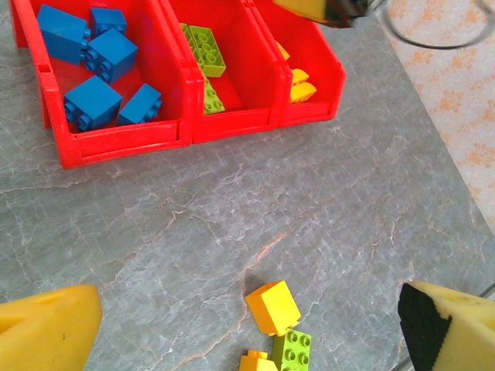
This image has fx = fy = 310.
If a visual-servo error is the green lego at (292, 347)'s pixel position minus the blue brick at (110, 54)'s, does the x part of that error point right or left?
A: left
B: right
B
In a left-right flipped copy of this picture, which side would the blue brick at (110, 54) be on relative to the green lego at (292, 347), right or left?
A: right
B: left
A
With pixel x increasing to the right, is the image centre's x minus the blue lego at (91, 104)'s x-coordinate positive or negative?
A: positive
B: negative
A
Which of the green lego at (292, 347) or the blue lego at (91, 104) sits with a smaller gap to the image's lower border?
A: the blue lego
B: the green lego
B
